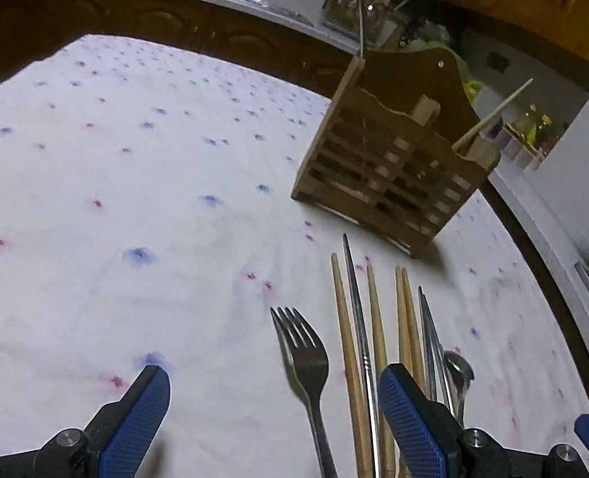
The extra depth of the spot at pixel x=451, y=176 over the spot at pixel x=279, y=300 is 5.8 cm.
The distance separating the spot at pixel x=419, y=455 and the spot at pixel x=279, y=300 is roughly 15.4 cm.
Comparing the spot at pixel x=87, y=258 and the spot at pixel x=419, y=455, the more distant object is the spot at pixel x=87, y=258.
Checking the spot at pixel x=134, y=293 against the spot at pixel x=317, y=88, the one with less depth is the spot at pixel x=134, y=293.
The camera sees the spot at pixel x=27, y=36 at a depth of 87.3 cm.
The Euclidean distance from the spot at pixel x=317, y=88 to the spot at pixel x=134, y=293 measures 128.5 cm.
